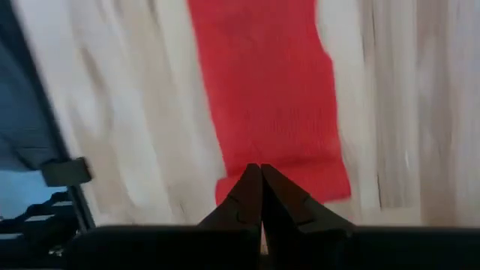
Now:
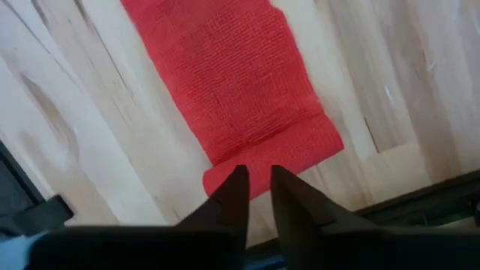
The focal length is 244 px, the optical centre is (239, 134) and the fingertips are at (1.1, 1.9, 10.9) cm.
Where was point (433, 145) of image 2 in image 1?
[435, 215]
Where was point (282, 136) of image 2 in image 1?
[298, 169]
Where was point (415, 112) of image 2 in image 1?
[426, 183]
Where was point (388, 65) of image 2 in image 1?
[414, 134]
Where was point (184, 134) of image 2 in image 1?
[209, 140]
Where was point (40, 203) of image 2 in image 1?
[66, 161]
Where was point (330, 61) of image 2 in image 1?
[361, 113]
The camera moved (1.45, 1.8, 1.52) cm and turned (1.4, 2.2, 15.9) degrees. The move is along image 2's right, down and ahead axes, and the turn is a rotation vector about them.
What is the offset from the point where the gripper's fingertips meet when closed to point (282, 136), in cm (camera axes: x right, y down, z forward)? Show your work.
Match in image 1: (298, 169)
Lens distortion: small
Without the rotation = (298, 169) rotated by (-1.4, -2.2, -15.9) degrees = (297, 159)
Parallax in y = 159 − 136 = 23 px
Pixels from centre = 159 − 134 = 25 px
Depth = (focal length × move down − pixels from centre × move ahead) / parallax = (244 × 1.8 − 25 × 1.52) / 23 = (439.2 − 38) / 23 = 401.2 / 23 = 17.4 cm
Right of the camera = (x − centre x) × depth / focal length = (282 − 239) × 17.4 / 244 = 3.1 cm
Down from the camera = (y − centre y) × depth / focal length = (136 − 134) × 17.4 / 244 = 0.1 cm
Offset = (right, down, depth) − fingertips = (3.1, 0.1, 17.4) − (1.1, 1.9, 10.9) = (2.0, -1.8, 6.5) cm
Would the fingertips close on that exact spot? no
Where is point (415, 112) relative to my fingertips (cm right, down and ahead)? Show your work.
Match in image 1: (426, 183)
Lens distortion: small
Without the rotation = (426, 183) rotated by (-1.4, -2.2, -15.9) degrees = (419, 137)
Parallax in y = 137 − 112 = 25 px
Pixels from centre = 137 − 134 = 3 px
Depth = (focal length × move down − pixels from centre × move ahead) / parallax = (244 × 1.8 − 3 × 1.52) / 25 = (439.2 − 4.56) / 25 = 434.64 / 25 = 17.4 cm
Right of the camera ≈ 12.7 cm
Down from the camera ≈ -1.5 cm
Offset = (right, down, depth) − fingertips = (12.7, -1.5, 17.4) − (1.1, 1.9, 10.9) = (11.6, -3.4, 6.5) cm
Would the fingertips close on that exact spot? no
